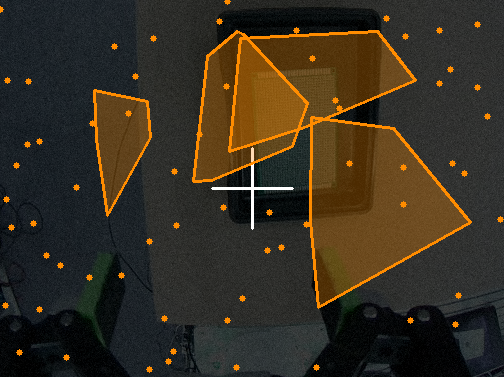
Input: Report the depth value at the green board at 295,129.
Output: 333 millimeters
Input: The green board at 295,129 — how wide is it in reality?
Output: 78 millimeters
